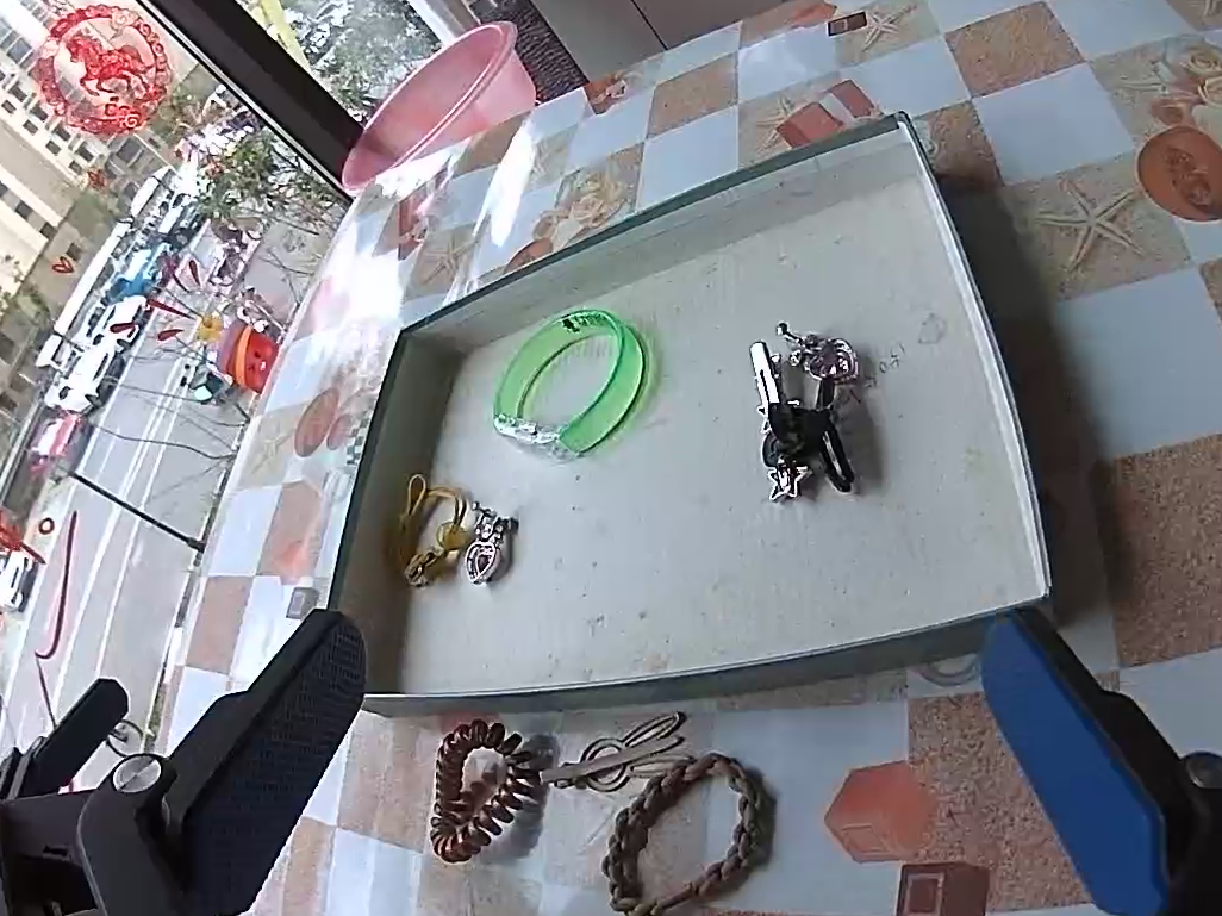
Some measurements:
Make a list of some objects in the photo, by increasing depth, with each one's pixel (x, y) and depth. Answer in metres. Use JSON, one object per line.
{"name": "metal hair clip", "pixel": [798, 438], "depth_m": 0.243}
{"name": "brown braided hair tie", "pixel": [463, 820], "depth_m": 0.248}
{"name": "shallow white box", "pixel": [658, 560], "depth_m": 0.267}
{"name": "green plastic wristband", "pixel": [618, 396], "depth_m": 0.311}
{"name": "yellow hair tie", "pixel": [419, 566], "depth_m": 0.322}
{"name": "pink plastic basin", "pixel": [478, 81], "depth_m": 0.987}

